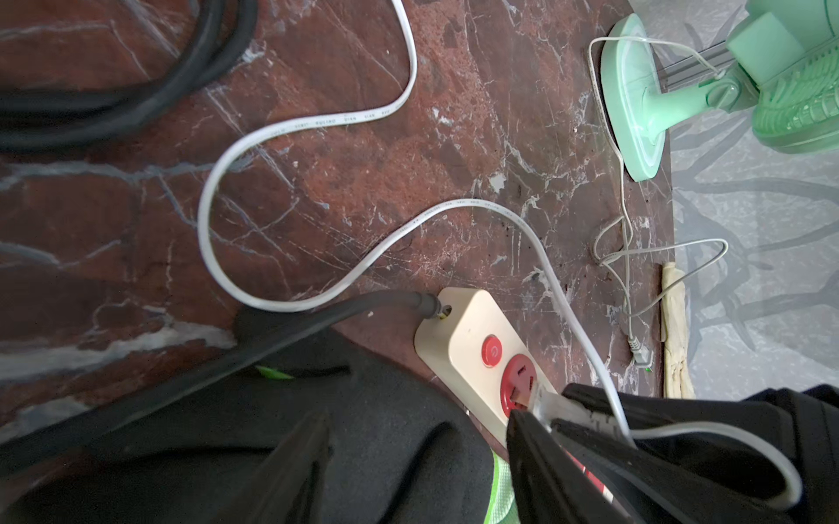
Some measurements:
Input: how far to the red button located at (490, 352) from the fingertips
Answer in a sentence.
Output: The red button located at (490, 352) is located 3.2 inches from the end effector's fingertips.
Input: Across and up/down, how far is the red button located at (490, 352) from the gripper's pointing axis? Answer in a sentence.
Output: The alignment correction needed for the red button located at (490, 352) in the gripper's own frame is 1.6 inches to the right and 1.1 inches down.
